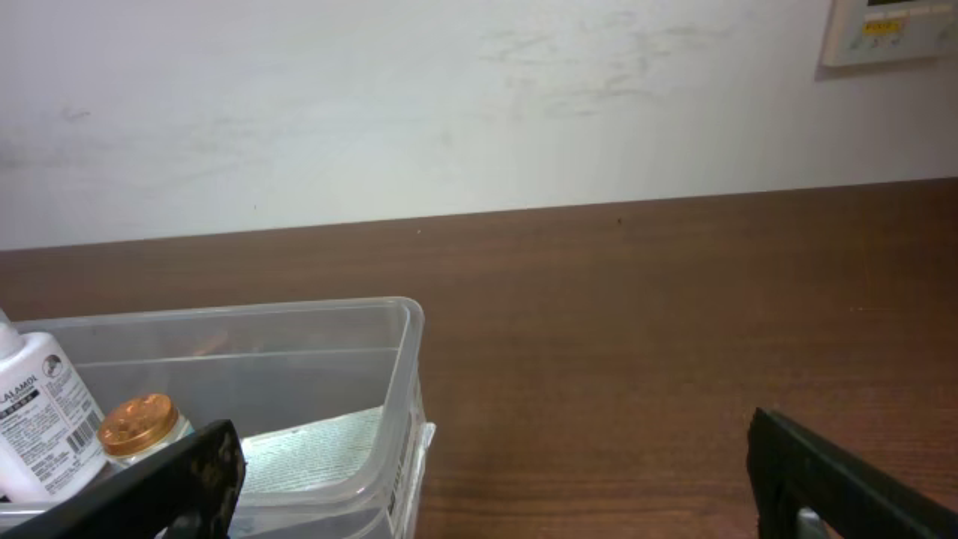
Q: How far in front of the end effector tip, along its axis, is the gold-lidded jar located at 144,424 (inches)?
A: ~5.5 inches.
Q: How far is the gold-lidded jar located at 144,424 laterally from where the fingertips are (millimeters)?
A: 190 millimeters left.
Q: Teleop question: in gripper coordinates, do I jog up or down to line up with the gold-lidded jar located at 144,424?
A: Down.
